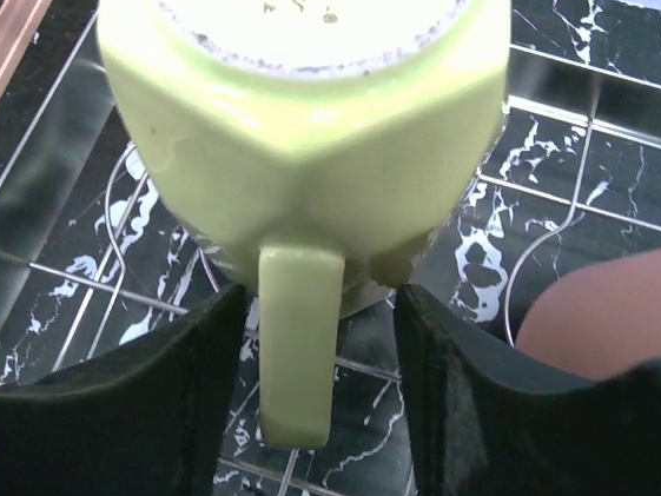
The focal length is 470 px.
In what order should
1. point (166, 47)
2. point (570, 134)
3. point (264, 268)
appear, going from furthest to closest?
point (570, 134) > point (264, 268) > point (166, 47)

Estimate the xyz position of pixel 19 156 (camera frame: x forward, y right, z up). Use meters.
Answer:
(0.232, -0.154, 0.046)

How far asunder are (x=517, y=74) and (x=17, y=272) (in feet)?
0.873

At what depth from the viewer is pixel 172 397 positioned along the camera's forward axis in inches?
3.04

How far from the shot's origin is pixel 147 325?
209 mm

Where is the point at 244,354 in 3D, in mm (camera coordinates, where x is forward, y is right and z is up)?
(205, -38, -46)

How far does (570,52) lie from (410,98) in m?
0.222

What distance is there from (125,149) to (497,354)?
209mm

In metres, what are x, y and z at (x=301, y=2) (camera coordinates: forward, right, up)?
(0.076, -0.005, 0.041)

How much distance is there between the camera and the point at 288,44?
0.244ft

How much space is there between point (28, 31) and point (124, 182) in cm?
10.5

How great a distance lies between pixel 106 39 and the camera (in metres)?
0.079

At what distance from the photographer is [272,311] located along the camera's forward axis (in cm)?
10.3

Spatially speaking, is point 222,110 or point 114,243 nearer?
point 222,110

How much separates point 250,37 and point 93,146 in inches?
7.51

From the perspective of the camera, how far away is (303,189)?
83mm

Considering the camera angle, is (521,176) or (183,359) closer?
(183,359)

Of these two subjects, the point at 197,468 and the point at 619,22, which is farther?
the point at 619,22

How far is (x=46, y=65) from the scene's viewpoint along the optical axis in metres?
0.246

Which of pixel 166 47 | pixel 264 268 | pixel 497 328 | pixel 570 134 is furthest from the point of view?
pixel 570 134

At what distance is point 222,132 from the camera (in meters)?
0.078

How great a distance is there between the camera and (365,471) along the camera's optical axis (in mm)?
192

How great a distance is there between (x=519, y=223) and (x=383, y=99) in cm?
16.6
